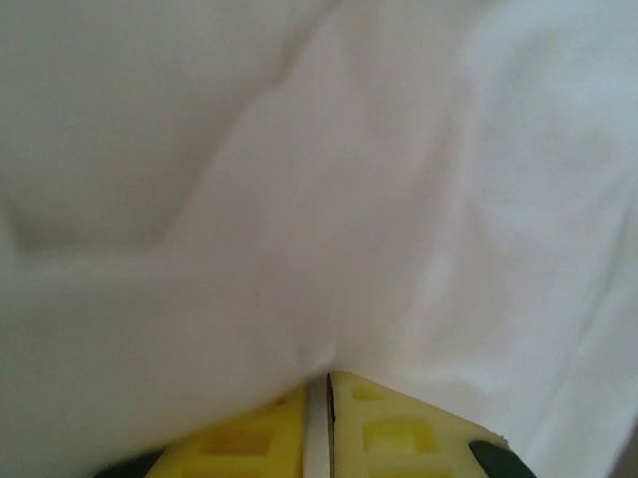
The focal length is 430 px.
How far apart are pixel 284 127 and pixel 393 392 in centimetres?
5.3

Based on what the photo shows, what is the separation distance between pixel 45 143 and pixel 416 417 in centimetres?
7.1

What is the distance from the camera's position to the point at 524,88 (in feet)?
0.323

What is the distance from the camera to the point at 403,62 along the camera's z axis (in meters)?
0.082

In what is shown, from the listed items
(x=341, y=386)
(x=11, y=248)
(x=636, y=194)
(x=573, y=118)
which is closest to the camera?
(x=11, y=248)

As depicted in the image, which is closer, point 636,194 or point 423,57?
point 423,57

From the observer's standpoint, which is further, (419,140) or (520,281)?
(520,281)

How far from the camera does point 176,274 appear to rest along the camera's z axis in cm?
7.4

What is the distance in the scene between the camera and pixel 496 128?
99 millimetres

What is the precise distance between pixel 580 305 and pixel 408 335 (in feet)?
0.234

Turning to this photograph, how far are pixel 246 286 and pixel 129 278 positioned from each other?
0.069 ft

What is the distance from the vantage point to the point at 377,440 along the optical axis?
0.230 ft

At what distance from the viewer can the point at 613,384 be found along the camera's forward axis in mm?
174

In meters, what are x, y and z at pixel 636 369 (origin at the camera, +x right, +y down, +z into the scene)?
(0.136, 0.056, 0.183)

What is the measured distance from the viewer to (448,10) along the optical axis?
82 mm

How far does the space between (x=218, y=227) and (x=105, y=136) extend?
0.077 ft

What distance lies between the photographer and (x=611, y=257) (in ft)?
0.468

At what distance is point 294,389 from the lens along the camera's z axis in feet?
0.273

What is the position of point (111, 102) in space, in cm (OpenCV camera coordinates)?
(-3.1, -2.0, 6.2)

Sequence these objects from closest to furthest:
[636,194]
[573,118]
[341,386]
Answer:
[341,386] → [573,118] → [636,194]

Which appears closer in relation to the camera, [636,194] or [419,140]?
[419,140]

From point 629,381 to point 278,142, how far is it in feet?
0.630

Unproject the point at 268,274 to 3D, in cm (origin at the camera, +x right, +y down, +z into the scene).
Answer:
(-1.0, 0.7, 8.3)
